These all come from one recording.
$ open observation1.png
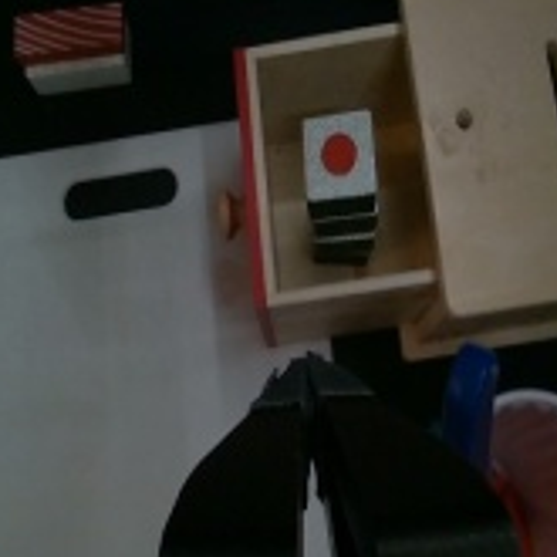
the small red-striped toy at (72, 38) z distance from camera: 13.9 inches
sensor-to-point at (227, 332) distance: 13.6 inches
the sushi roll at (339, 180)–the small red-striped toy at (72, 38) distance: 8.0 inches
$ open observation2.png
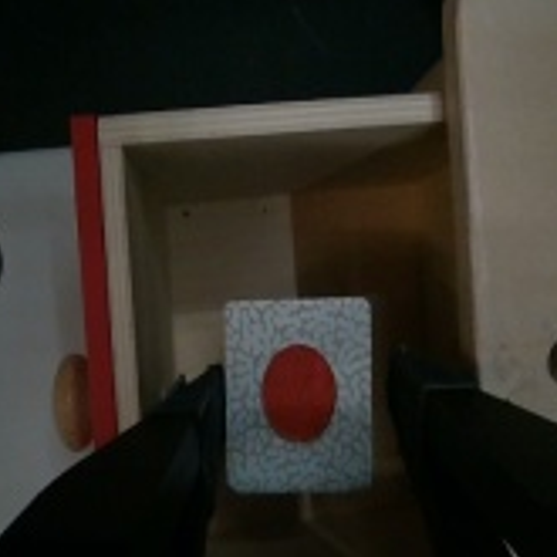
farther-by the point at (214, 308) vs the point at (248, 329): 4.2 inches
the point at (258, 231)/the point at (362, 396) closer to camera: the point at (362, 396)
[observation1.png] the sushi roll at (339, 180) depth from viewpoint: 10.7 inches
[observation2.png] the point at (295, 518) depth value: 8.8 inches
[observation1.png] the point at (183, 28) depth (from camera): 15.2 inches
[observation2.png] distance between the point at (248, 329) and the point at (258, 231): 4.4 inches
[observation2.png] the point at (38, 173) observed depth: 8.8 inches
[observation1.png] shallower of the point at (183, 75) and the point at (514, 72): the point at (514, 72)
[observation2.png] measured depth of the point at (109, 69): 9.0 inches
